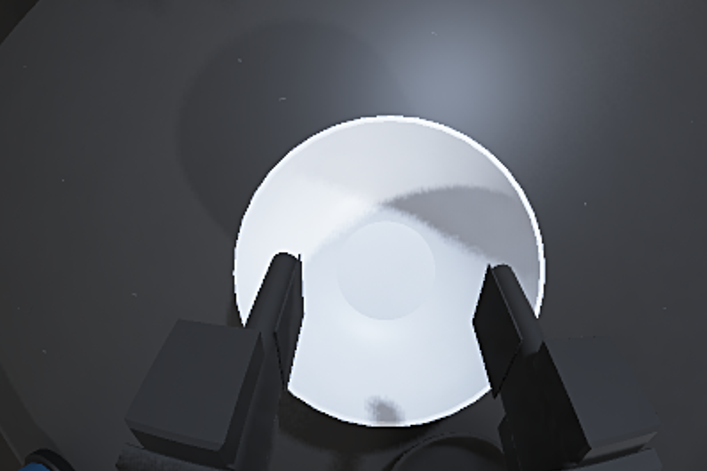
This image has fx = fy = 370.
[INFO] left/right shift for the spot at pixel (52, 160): left by 30.8 centimetres
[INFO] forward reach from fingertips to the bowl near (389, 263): 11.8 centimetres
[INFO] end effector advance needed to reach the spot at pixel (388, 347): 8.0 centimetres
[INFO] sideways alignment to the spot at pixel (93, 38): left by 29.2 centimetres
